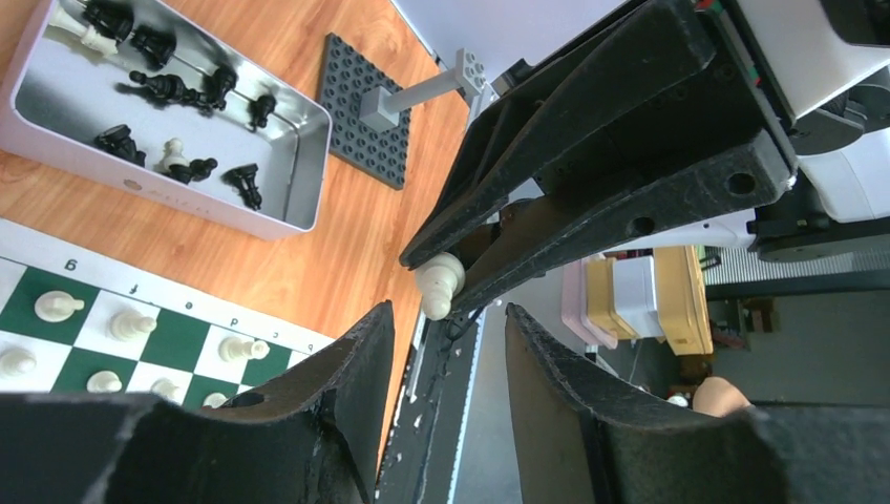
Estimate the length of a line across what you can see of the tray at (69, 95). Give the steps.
Real size ≈ 12.4 cm
Opposite edges: (143, 197), (200, 28)
Apparent size = √((200 - 143)² + (197 - 28)²) = 178 px
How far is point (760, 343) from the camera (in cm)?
384.8
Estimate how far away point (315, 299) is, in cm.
41.7
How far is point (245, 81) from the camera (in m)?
0.364
